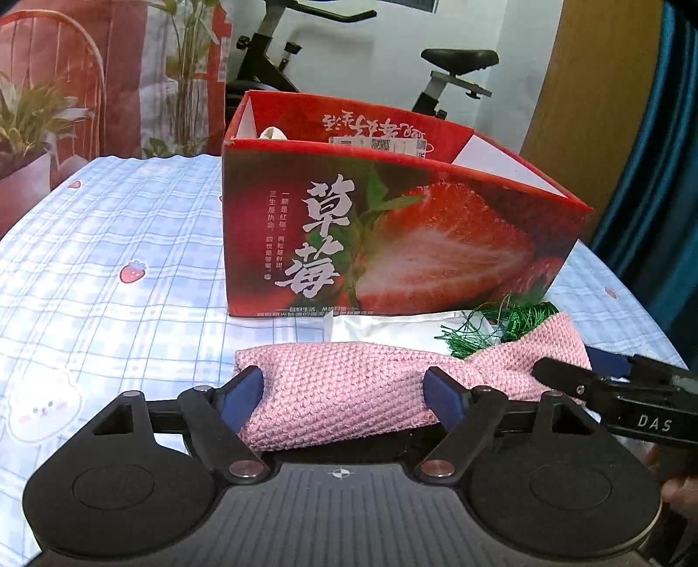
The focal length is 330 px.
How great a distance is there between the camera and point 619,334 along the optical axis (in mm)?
303

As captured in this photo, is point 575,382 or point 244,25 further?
point 244,25

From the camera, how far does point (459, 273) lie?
24.4 cm

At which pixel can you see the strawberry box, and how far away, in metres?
(392, 226), 0.202 metres

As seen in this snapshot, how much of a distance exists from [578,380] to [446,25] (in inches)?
54.03

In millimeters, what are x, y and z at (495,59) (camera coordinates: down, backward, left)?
(-714, -705, -462)

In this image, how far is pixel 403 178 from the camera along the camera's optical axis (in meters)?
0.180

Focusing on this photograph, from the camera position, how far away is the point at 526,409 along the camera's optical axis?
0.085 meters

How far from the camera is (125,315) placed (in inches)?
8.22

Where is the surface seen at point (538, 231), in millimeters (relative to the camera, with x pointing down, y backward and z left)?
(-53, -229, -161)

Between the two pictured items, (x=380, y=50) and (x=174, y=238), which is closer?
(x=174, y=238)

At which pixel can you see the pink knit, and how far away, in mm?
(349, 388), 138 mm

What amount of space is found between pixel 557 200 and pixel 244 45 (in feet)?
3.571

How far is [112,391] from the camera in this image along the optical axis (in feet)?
0.533

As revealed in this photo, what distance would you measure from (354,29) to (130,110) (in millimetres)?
947

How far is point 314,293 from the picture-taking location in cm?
22.8

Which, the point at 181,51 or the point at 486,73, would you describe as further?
the point at 486,73

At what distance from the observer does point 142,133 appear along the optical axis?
0.563m

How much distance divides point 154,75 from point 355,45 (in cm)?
84.5
